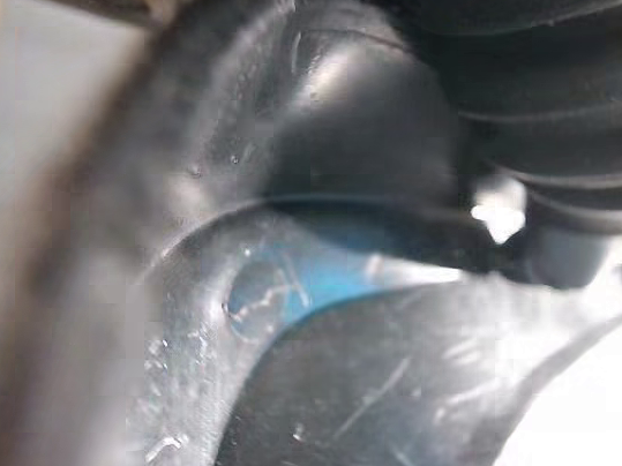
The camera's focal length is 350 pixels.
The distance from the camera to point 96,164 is sixty-four millimetres.
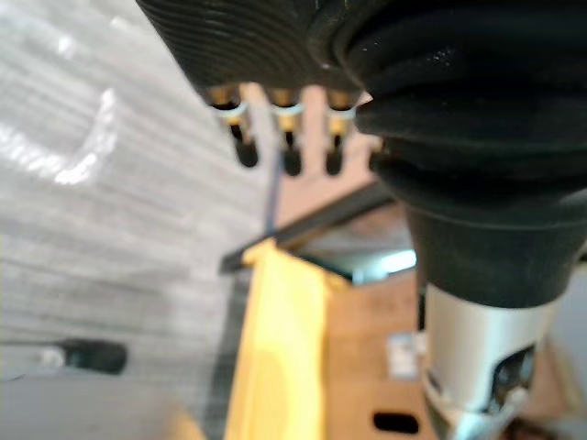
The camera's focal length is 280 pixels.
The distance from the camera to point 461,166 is seventy-two millimetres.
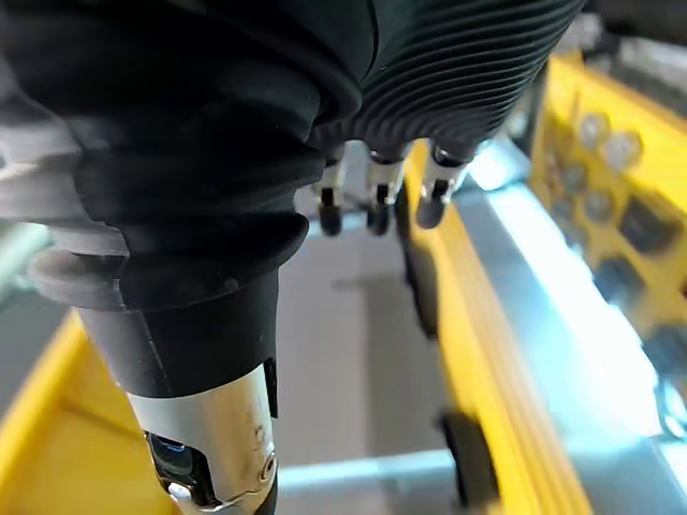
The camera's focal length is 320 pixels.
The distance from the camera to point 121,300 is fifty-three millimetres.
